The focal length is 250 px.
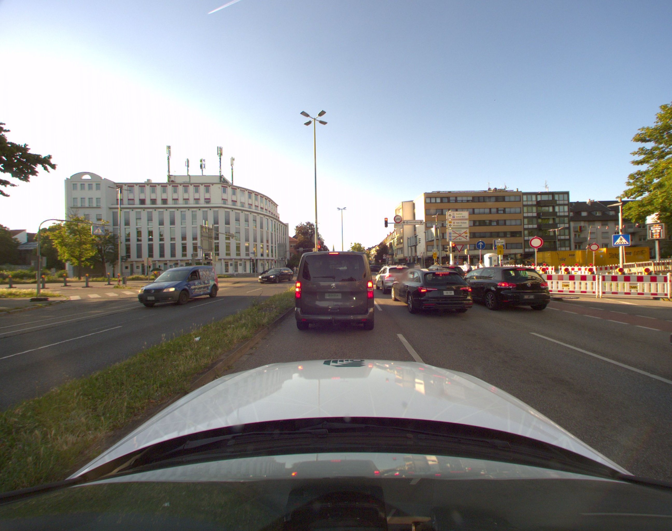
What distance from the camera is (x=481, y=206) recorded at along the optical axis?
5955cm

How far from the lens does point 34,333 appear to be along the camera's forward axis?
6.75m

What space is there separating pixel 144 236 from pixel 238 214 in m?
20.7

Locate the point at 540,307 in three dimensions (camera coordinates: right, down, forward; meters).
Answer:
(6.62, 1.42, 8.34)

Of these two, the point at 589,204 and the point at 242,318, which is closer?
the point at 242,318

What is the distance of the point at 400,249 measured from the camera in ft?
240

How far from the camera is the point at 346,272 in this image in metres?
5.65

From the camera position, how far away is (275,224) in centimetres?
7383

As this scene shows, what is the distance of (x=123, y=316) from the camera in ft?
29.3

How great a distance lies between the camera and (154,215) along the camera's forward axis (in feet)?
185

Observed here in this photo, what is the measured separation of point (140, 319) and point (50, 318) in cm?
507

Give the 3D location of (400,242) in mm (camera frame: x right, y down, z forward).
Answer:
(16181, -5695, 67470)

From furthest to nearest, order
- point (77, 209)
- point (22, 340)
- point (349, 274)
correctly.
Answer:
1. point (77, 209)
2. point (22, 340)
3. point (349, 274)

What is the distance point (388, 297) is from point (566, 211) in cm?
7179

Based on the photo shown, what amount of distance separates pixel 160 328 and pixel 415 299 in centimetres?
714

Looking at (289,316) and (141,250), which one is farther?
(141,250)

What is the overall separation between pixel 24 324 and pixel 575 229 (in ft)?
279

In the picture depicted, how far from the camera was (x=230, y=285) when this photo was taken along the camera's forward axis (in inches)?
935

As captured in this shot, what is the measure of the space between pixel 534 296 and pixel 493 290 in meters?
1.10

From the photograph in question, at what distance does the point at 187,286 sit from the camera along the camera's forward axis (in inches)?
464

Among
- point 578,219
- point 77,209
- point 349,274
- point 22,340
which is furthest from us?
point 578,219

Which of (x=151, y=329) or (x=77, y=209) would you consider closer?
(x=151, y=329)

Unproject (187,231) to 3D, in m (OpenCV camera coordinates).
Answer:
(-34.72, -7.23, 56.97)
